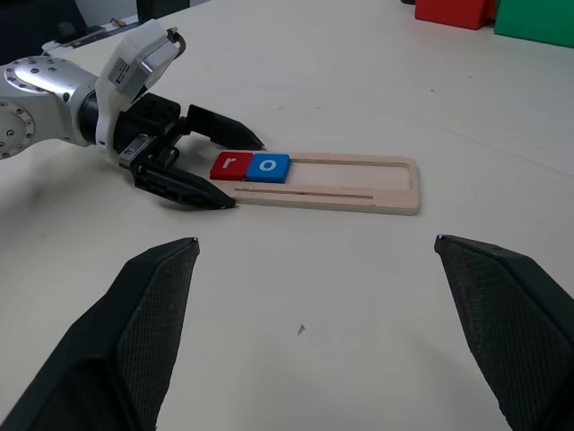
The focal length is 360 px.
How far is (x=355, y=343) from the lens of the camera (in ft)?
0.562

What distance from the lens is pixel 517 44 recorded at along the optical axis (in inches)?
16.64

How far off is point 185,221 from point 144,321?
0.195m

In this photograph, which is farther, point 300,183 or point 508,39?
point 508,39

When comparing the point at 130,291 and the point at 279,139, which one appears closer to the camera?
the point at 130,291

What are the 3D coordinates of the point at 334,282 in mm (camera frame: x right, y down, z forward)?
(30, 38, 201)

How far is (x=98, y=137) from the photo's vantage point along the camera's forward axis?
0.265m

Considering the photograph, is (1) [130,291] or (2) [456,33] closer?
(1) [130,291]

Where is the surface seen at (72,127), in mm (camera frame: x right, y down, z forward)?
(-168, -70, 280)

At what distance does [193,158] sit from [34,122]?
12.2cm

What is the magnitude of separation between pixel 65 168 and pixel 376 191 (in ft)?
0.916

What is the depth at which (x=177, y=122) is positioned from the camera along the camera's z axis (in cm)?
30.1

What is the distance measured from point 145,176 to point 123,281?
20.5cm

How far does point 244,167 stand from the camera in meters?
0.285

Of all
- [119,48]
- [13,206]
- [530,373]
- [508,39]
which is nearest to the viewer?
[530,373]

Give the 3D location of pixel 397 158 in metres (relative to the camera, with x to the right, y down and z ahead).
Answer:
(0.091, -0.045, 0.278)

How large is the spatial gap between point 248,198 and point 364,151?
10.8cm

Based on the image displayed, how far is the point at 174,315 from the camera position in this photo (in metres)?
0.082

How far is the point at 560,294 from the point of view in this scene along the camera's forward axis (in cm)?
6.5

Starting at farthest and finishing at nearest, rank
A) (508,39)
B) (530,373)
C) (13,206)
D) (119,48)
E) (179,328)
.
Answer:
(508,39) > (13,206) > (119,48) > (179,328) > (530,373)

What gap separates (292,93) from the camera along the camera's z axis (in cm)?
38.3

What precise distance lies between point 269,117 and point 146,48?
15.1 cm

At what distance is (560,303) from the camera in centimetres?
6.3
